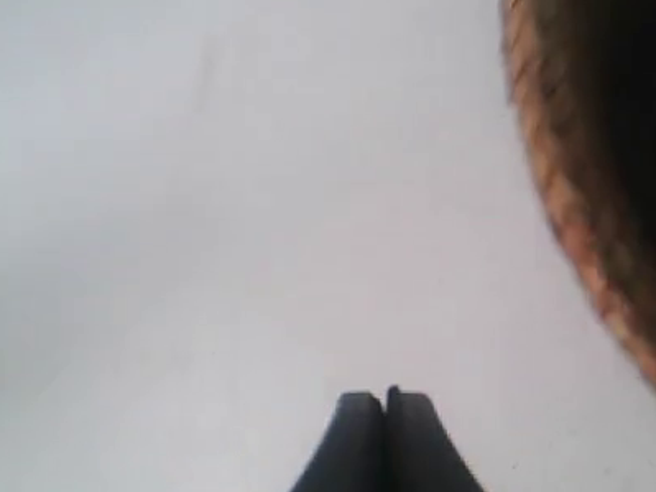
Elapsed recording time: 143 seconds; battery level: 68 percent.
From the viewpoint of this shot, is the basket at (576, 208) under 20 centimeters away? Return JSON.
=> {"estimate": true}
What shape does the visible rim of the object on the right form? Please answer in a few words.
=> A curved arc
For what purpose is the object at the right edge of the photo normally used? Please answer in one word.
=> Storage
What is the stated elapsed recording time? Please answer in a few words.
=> 143 seconds
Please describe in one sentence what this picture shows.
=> A blurry view shows a pale, plain surface with part of a brown woven basket at the right and dark gripper fingertips at the bottom.
